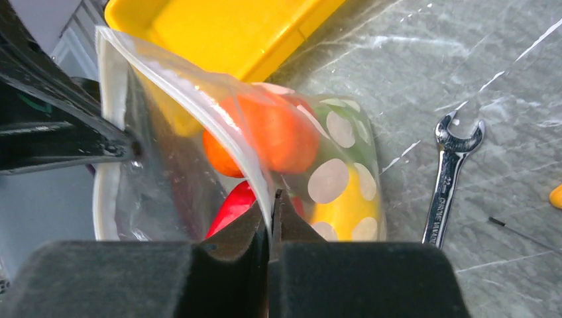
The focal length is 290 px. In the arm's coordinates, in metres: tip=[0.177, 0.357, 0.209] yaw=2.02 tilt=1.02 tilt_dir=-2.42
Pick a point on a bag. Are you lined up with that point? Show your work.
Bag: pixel (225, 132)
Spot straight below the gripper: (349, 188)
Offset right in the image ≈ -0.004 m
Offset up in the image ≈ 0.026 m
Image right, in the arm's axes = (cos(yaw), sin(yaw)) = (cos(2.02), sin(2.02)) = (-0.434, 0.901)
Image up, in the arm's axes = (-sin(yaw), cos(yaw)) = (-0.901, -0.434)
Move = offset right · image right + offset up · image up = -0.004 · (-0.434, 0.901) + 0.026 · (-0.901, -0.434) = (-0.022, -0.015) m
Goal = tip + move = (0.177, 0.357) + (-0.022, -0.015) = (0.155, 0.342) m
Distance to move = √((-0.022)² + (-0.015)²) = 0.027 m
Lined up (within 0.02 m)? 0.027 ≥ 0.02, so no
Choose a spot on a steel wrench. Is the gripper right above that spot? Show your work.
Steel wrench: pixel (457, 148)
Spot straight below the gripper: (349, 188)
Offset right in the image ≈ 0.107 m
Offset up in the image ≈ 0.040 m
Image right, in the arm's axes = (cos(yaw), sin(yaw)) = (cos(2.02), sin(2.02)) = (-0.434, 0.901)
Image up, in the arm's axes = (-sin(yaw), cos(yaw)) = (-0.901, -0.434)
Move = offset right · image right + offset up · image up = 0.107 · (-0.434, 0.901) + 0.040 · (-0.901, -0.434) = (-0.082, 0.079) m
Goal = tip + move = (0.177, 0.357) + (-0.082, 0.079) = (0.095, 0.436) m
Distance to move = √((-0.082)² + 0.079²) = 0.114 m
Lined up (within 0.02 m)? 0.114 ≥ 0.02, so no
